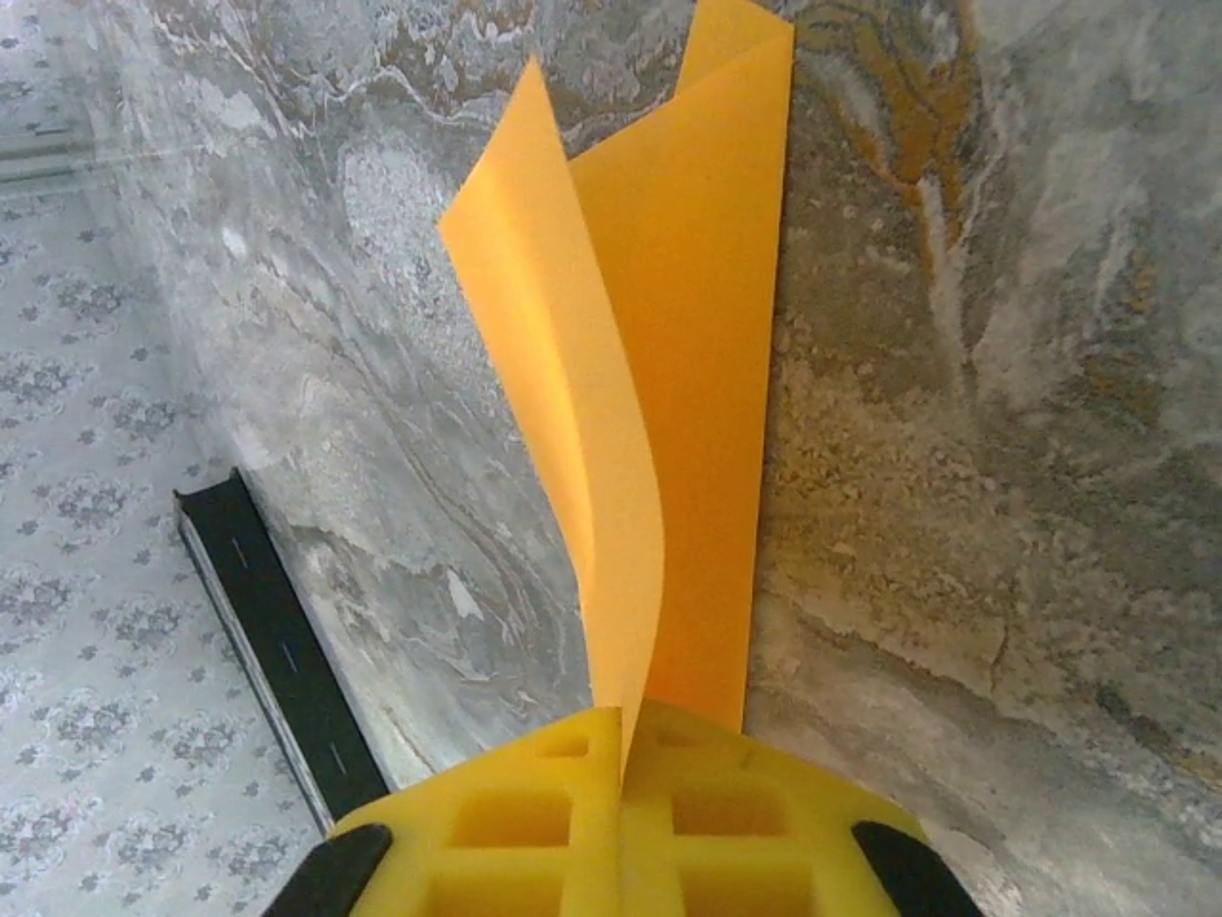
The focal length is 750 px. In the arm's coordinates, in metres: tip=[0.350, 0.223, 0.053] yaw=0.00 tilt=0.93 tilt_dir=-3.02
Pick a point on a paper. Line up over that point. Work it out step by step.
Paper: at (617, 268)
Where the gripper would land: (810, 617)
Error right in the image ≈ -0.032 m
Error up in the image ≈ 0.048 m
Image right, in the arm's axes = (cos(yaw), sin(yaw)) = (cos(0.00), sin(0.00)) = (1.000, 0.000)
Image up, in the arm's axes = (-sin(yaw), cos(yaw)) = (0.000, 1.000)
Move = error right × image right + error up × image up = -0.032 × (1.000, 0.000) + 0.048 × (0.000, 1.000) = (-0.032, 0.048) m
Goal = tip + move = (0.350, 0.223) + (-0.032, 0.048) = (0.318, 0.271) m
Distance to move = √((-0.032)² + 0.048²) = 0.058 m
Lined up before moving (within 0.02 m)? 0.058 ≥ 0.02, so no
